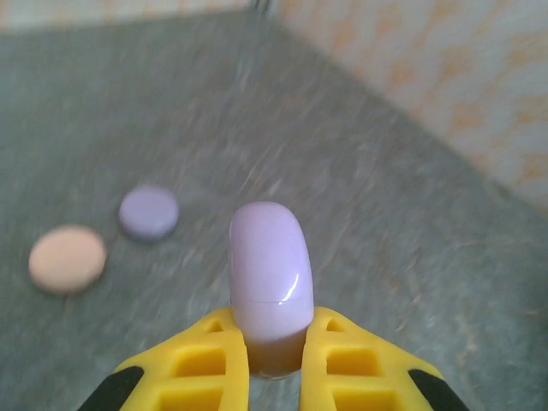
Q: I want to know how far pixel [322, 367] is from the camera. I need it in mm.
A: 61 mm
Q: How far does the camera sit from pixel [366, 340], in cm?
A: 7.0 cm
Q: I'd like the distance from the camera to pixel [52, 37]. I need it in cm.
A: 43.1 cm
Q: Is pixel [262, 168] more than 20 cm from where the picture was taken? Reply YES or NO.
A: YES
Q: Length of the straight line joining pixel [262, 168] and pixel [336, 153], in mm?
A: 122 mm
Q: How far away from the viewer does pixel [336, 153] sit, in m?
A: 0.460 m
